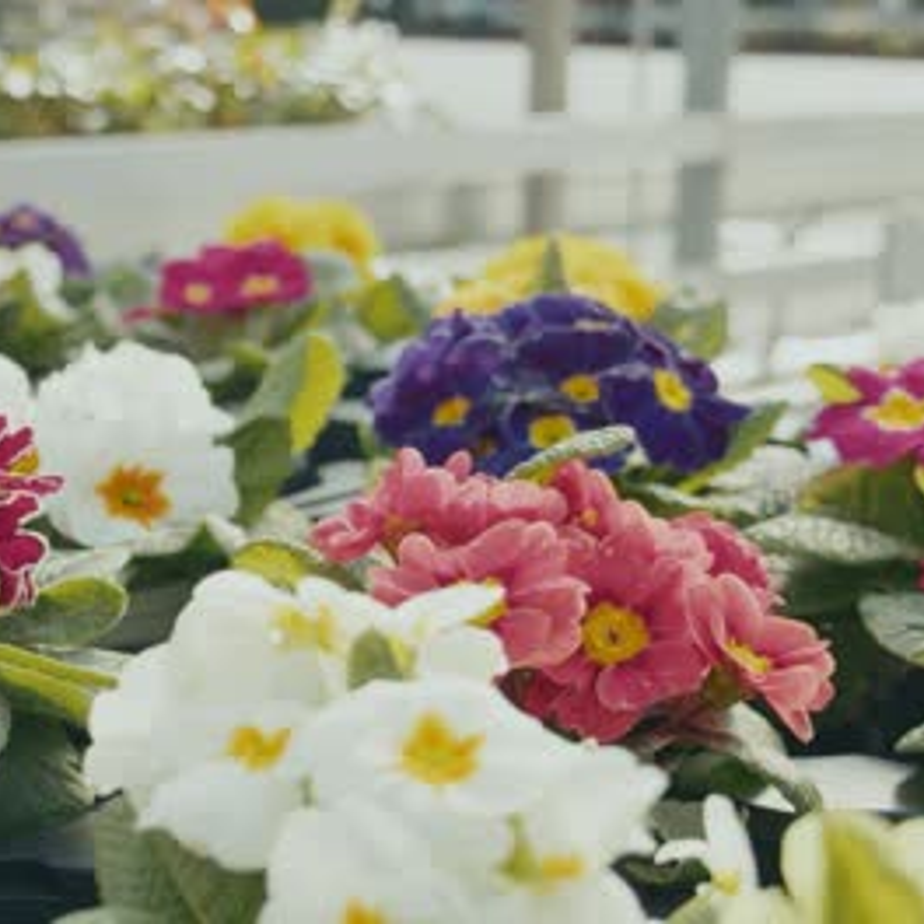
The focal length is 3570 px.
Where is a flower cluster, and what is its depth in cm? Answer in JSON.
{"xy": [593, 596], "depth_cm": 70.2}
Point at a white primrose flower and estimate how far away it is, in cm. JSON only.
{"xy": [432, 750], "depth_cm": 55.5}
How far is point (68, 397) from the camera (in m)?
0.88
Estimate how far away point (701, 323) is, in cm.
107.1
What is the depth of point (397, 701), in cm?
55.7
